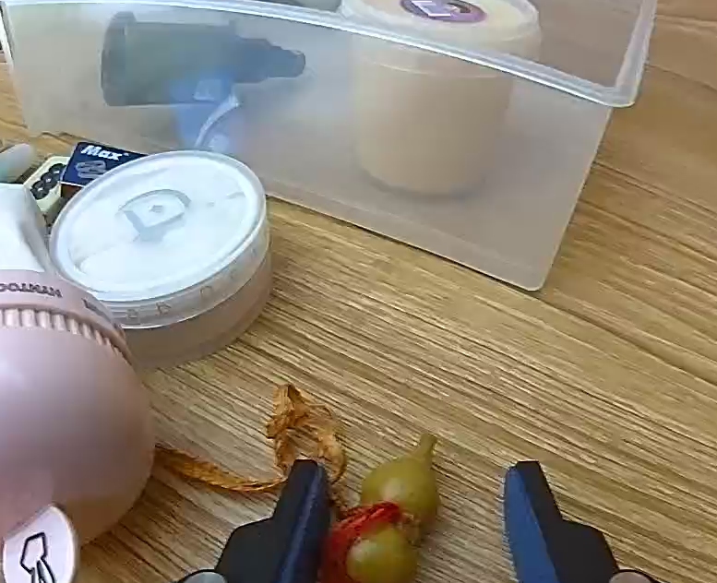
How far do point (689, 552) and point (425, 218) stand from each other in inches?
4.78

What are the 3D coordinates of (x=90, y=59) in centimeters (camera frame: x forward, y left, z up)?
(19.4, 10.7, 9.2)

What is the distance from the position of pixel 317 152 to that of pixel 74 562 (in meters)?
0.136

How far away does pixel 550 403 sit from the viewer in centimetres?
14.4

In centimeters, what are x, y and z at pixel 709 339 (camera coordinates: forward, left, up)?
(16.0, -11.4, -1.4)

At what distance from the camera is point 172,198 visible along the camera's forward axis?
0.158 meters

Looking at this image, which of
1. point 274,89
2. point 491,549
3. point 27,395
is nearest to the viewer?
point 27,395

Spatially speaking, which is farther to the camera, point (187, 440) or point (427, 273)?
point (427, 273)

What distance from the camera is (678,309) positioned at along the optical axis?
0.555 feet

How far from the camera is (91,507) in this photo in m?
0.097

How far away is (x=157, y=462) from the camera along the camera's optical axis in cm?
13.1

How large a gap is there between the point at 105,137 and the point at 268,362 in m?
0.145

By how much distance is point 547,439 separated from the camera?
136 millimetres

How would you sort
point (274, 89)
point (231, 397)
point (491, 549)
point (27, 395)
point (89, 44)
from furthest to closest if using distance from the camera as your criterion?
point (89, 44)
point (274, 89)
point (231, 397)
point (491, 549)
point (27, 395)

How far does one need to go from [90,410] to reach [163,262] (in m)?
0.056

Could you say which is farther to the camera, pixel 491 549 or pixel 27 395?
pixel 491 549

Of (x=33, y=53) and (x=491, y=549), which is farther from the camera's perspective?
(x=33, y=53)

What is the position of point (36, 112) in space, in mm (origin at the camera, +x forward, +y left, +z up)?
(236, 157, 89)

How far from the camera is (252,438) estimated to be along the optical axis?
0.137 meters

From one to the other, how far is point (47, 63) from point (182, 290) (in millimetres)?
153

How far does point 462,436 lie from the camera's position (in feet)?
0.451

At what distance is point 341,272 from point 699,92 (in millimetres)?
278

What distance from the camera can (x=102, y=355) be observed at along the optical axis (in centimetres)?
9.7
